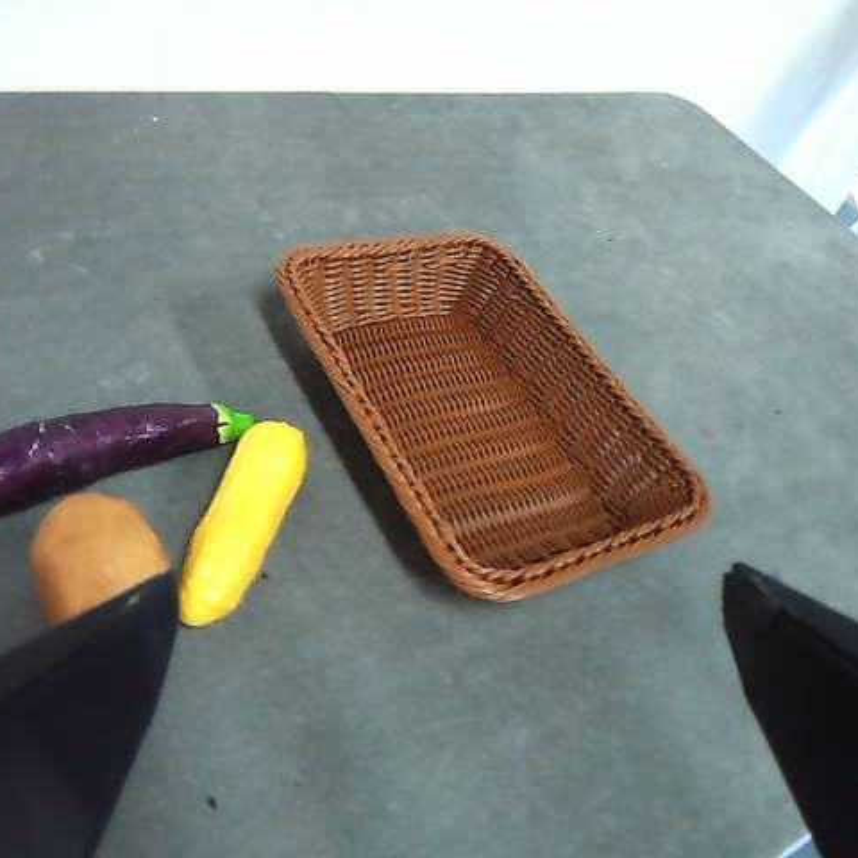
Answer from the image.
> Operator check: the yellow corn cob left or right of TCP?
Left.
> Distance of the rounded orange-brown potato from the gripper fingertips?
29.0 centimeters.
> What's the approach-axis offset to the yellow corn cob from the fingertips?
27.1 centimeters.
